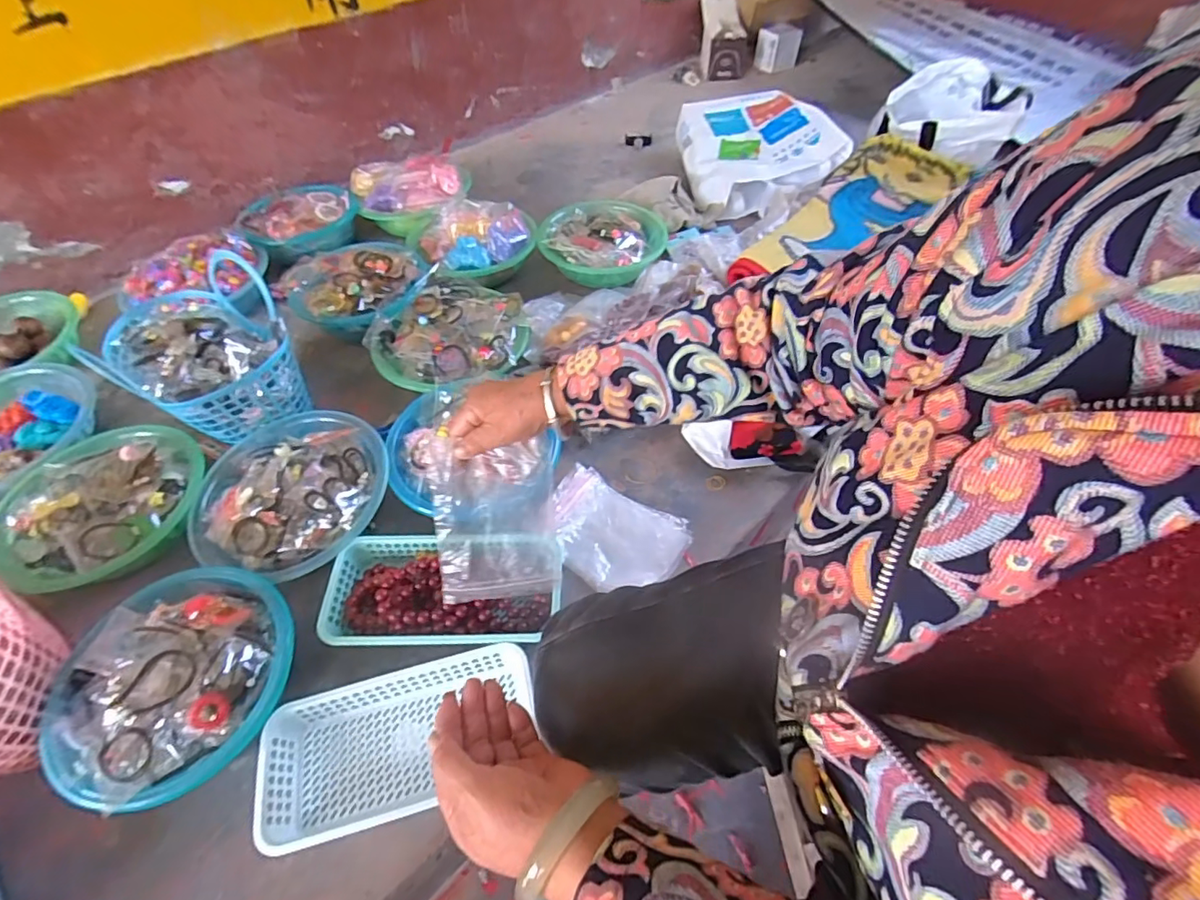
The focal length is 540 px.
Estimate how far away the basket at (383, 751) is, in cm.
55.1
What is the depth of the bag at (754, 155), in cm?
120.8
